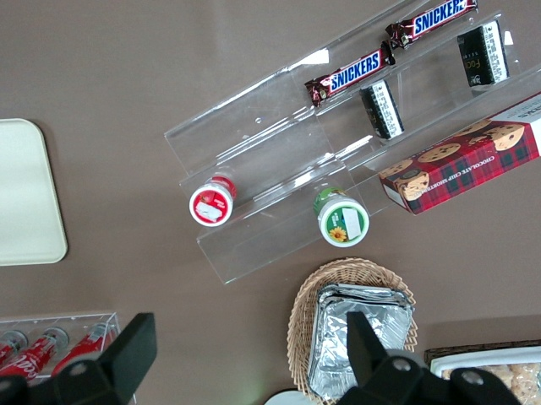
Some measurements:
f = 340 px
How far is point (254,191) away from point (96,208)?
A) 281 mm B) 162 mm C) 94 mm
Answer: A)
camera distance: point (259,234) less than point (487,247)?
A) Yes B) No
Answer: A)
Need the closer of point (412,75) and point (181,366) to the camera.
A) point (181,366) B) point (412,75)
Answer: B)
How far off is point (254,191) from whoever took this picture?
A) 173 mm B) 583 mm C) 317 mm
Answer: B)
